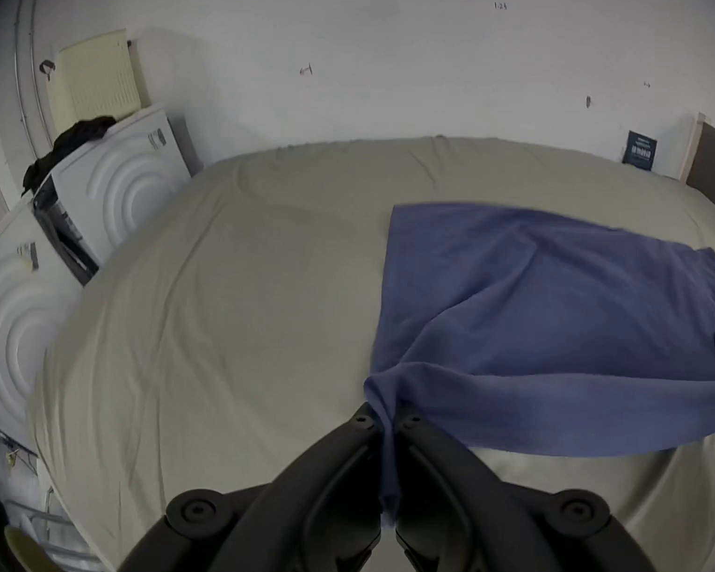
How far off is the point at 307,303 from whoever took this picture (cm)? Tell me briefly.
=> The estimated depth of the point at 307,303 from the camera is 29.4 centimetres.
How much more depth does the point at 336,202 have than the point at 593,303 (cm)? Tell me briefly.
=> Relative to the point at 593,303, the point at 336,202 is further back by 22.6 centimetres.
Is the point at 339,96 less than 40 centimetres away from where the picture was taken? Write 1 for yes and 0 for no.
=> 0
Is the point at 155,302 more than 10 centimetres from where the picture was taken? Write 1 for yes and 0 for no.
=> 1
